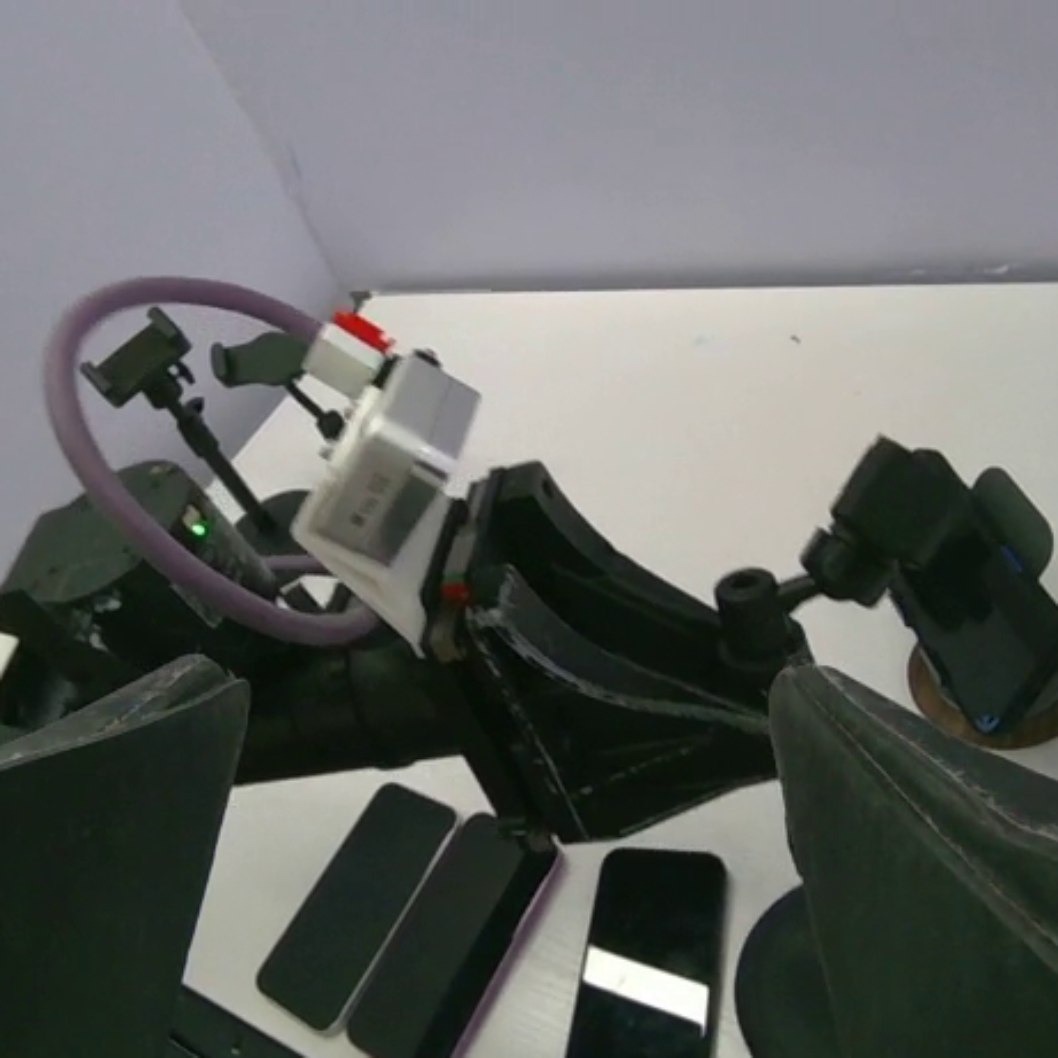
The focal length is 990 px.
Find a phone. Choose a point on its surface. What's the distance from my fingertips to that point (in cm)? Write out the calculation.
Where the fingertips would meet: at (503, 668), depth ≈ 14.9 cm
Phone: at (646, 997), depth ≈ 50.0 cm
Forward = object depth - fingertip depth = 50.0 - 14.9 = 35.1 cm
Right of the fingertips ≈ 6.6 cm
Down from the fingertips ≈ 21.0 cm
Straight-line distance = √(forward² + right² + down²) = √(35.1² + 6.6² + 21.0²) = 41.4 cm
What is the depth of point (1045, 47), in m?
0.646
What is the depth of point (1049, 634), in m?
0.428
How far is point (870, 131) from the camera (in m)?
0.747
